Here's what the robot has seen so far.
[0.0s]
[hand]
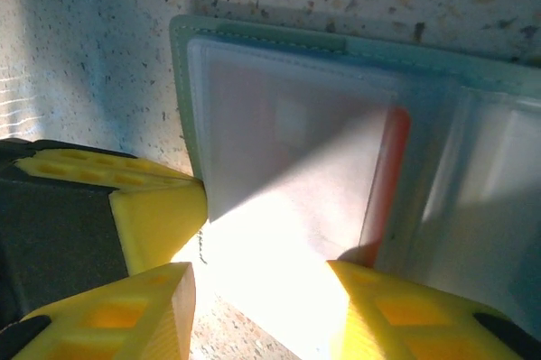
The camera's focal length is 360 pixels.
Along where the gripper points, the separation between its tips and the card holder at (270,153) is 15 millimeters.
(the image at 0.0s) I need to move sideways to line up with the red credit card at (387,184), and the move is 26 millimeters right.
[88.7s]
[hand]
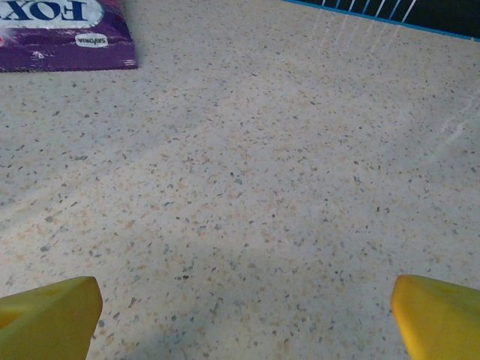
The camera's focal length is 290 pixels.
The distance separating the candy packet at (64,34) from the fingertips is 243 millimeters.
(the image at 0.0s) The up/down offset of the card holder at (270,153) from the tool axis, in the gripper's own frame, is 29 millimeters up.
